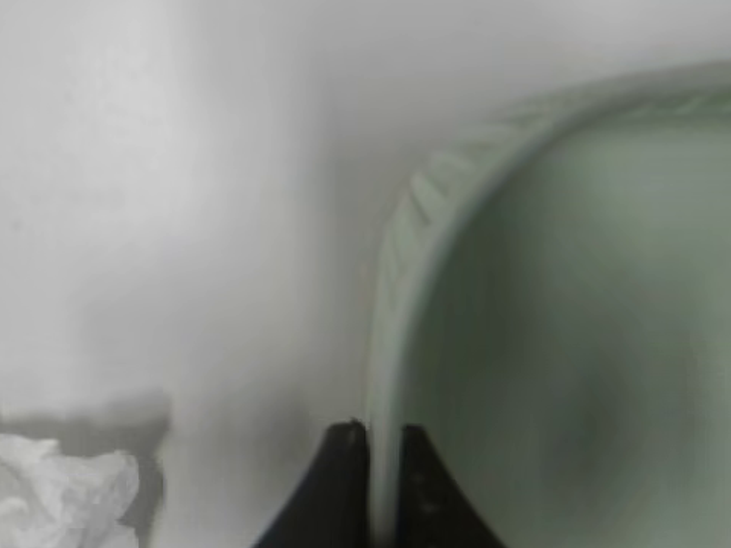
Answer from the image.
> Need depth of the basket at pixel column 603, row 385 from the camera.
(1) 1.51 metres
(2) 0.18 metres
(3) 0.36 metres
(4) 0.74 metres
2
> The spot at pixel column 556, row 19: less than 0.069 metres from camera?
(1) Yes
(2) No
2
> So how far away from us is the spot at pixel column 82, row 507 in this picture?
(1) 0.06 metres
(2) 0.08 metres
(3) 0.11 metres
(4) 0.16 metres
4
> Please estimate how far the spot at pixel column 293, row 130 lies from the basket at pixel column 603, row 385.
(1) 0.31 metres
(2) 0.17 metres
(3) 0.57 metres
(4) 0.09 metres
4
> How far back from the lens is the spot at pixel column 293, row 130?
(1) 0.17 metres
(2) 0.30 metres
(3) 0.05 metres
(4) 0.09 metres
1
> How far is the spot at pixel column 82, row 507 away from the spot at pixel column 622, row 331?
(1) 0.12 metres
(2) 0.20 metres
1
